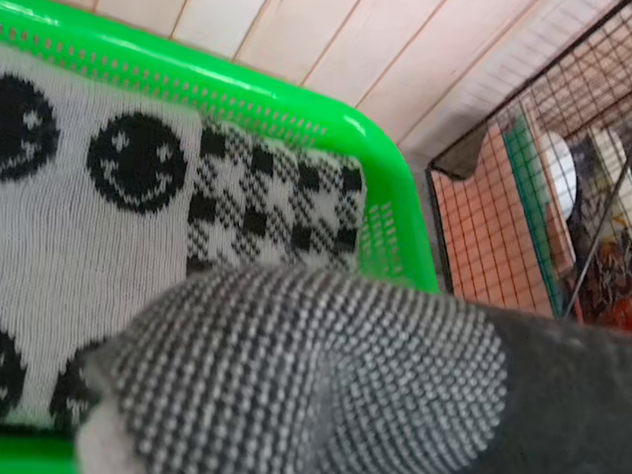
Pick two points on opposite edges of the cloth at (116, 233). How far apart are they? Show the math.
True size ≈ 18.9 cm
Edges: (52, 428), (161, 102)
Size in the image = √((161 - 52)² + (428 - 102)²) = 344 px
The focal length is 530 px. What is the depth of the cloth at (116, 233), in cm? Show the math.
Depth = focal length × true size / size in the image = 530 × 18.9 / 344 = 29.1 cm
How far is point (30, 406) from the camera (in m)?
0.259
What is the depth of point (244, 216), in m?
0.361
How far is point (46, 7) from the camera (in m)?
0.330
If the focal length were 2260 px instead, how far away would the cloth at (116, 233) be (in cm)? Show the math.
Depth = focal length × true size / size in the image = 2260 × 18.9 / 344 = 124.2 cm
